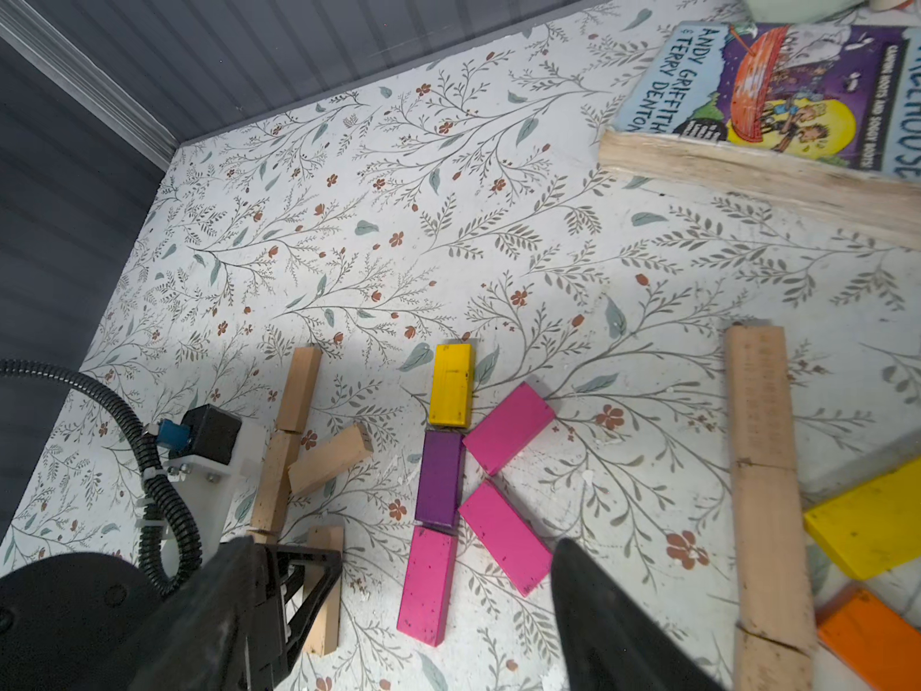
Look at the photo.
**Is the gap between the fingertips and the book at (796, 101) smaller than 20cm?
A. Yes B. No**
B.

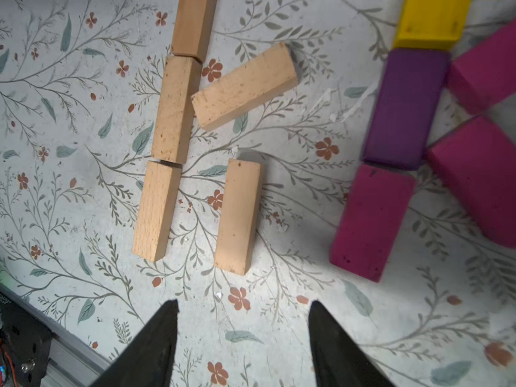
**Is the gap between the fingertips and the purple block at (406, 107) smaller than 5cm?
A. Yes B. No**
B.

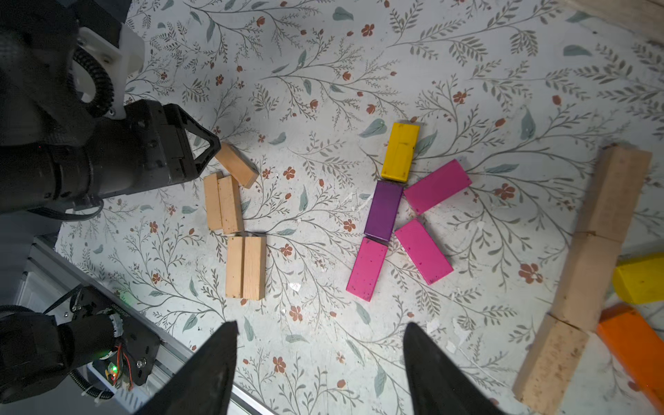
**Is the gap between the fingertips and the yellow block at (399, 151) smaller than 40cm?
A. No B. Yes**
B.

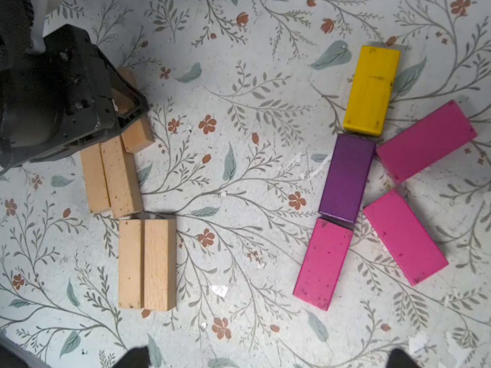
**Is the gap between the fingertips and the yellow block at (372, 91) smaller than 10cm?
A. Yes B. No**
B.

